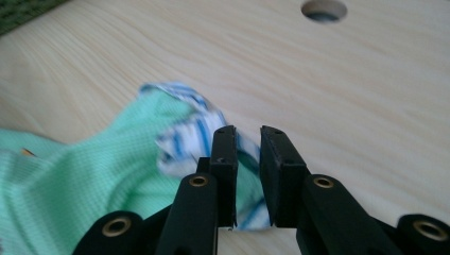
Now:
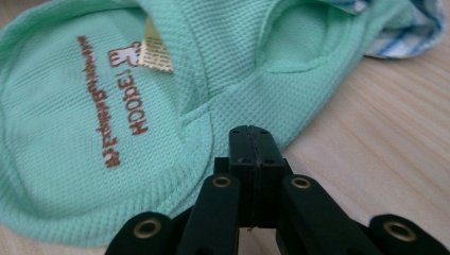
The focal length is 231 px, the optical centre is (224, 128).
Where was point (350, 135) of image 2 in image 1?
hidden
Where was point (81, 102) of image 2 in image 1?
out of view
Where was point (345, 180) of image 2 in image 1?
out of view
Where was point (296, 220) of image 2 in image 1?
on the gripper
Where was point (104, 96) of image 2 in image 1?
out of view
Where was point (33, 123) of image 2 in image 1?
out of view
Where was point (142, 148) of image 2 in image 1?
out of view
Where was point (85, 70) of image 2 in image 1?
out of view
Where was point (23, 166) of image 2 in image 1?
out of view
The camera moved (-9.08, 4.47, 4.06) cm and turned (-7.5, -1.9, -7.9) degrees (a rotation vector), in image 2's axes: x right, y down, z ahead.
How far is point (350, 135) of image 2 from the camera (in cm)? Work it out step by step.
Match in image 1: hidden, so can't triangulate
Depth ≈ 11.5 cm
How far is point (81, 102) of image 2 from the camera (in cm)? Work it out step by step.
Match in image 1: out of view, so can't triangulate
Depth ≈ 11.8 cm
